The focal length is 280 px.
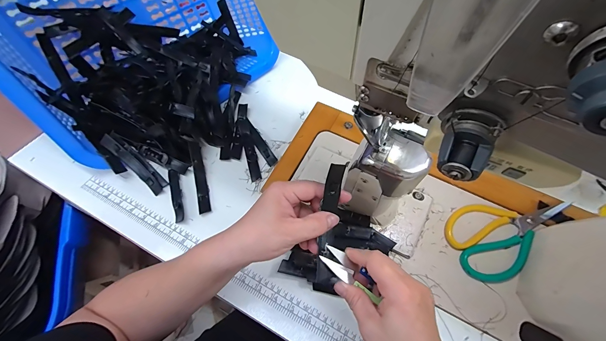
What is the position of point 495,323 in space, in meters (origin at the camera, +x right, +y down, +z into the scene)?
(0.249, 0.198, 0.365)

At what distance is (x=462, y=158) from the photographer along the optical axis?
0.134m

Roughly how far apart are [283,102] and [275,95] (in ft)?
0.085

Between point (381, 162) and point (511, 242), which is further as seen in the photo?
point (511, 242)

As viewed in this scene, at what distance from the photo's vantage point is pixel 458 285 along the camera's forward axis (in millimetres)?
384

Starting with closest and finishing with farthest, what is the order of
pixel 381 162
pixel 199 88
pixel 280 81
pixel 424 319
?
pixel 424 319, pixel 381 162, pixel 199 88, pixel 280 81

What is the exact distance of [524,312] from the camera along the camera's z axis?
14.46 inches

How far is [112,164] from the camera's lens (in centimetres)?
44.4

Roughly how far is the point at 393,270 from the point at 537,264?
0.834ft

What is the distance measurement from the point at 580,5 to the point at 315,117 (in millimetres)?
431

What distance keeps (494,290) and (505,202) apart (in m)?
0.132

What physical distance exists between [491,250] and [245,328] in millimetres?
449

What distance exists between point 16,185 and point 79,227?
0.723 feet

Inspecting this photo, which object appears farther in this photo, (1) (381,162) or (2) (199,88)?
(2) (199,88)

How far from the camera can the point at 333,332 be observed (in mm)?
357

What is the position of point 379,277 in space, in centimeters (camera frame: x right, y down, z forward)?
(6.9, 9.7, 25.4)

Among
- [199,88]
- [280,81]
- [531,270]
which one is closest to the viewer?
[531,270]

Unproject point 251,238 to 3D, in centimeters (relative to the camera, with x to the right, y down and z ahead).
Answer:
(-4.9, 6.5, 26.7)

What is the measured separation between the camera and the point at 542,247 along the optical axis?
0.372m

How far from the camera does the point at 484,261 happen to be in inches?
15.55

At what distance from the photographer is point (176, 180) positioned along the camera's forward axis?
45.6 centimetres

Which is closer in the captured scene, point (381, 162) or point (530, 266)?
point (381, 162)

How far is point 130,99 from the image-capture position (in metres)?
0.425
